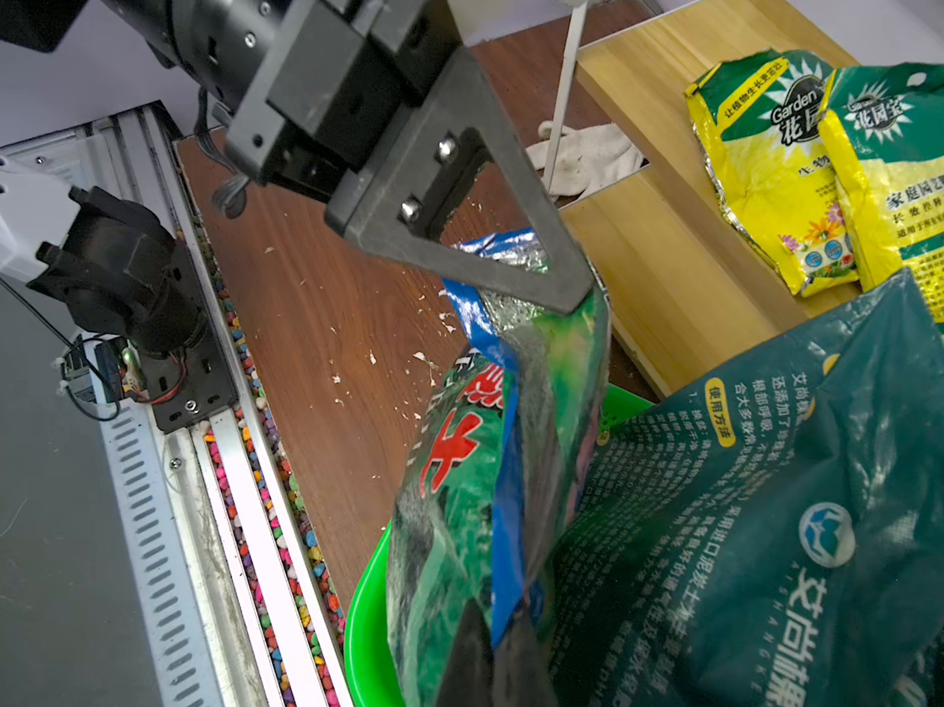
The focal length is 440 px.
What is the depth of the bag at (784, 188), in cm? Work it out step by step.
Physical span ≈ 13.4 cm
Edge pixels: (752, 56), (811, 294)
Span in the image = √((811 - 752)² + (294 - 56)²) = 245 px
Distance = focal length × physical span / span in the image = 440 × 13.4 / 245 = 24.1 cm
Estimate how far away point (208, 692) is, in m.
0.345
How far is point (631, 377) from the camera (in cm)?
46.3
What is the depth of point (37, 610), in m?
0.359
